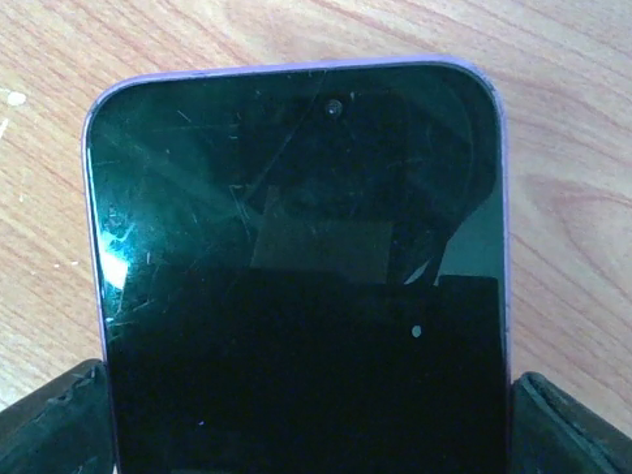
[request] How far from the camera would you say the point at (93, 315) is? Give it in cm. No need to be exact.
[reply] I'd estimate 13 cm.
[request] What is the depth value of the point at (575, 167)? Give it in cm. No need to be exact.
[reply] I'd say 15 cm.
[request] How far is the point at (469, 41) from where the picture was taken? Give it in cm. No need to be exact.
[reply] About 16 cm.
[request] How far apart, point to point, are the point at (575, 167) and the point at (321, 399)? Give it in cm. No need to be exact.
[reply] My estimate is 11 cm.
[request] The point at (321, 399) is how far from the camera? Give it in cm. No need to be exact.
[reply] About 9 cm from the camera.
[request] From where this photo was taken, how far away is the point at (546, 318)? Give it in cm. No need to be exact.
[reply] About 14 cm.
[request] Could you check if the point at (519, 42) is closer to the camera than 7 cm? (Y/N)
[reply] N
